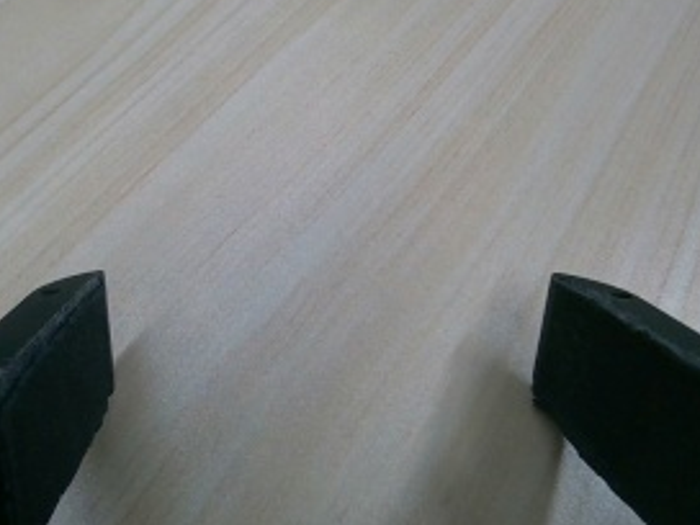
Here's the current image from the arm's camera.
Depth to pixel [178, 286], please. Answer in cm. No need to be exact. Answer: 11
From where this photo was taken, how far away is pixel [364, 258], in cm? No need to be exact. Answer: 12
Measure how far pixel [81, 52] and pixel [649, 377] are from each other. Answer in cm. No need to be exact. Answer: 14
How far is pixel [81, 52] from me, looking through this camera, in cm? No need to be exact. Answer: 14
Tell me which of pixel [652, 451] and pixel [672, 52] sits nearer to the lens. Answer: pixel [652, 451]
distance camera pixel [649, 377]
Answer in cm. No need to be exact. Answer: 7
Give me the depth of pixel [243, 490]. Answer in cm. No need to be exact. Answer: 9
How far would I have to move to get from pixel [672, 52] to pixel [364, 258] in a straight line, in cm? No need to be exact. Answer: 11
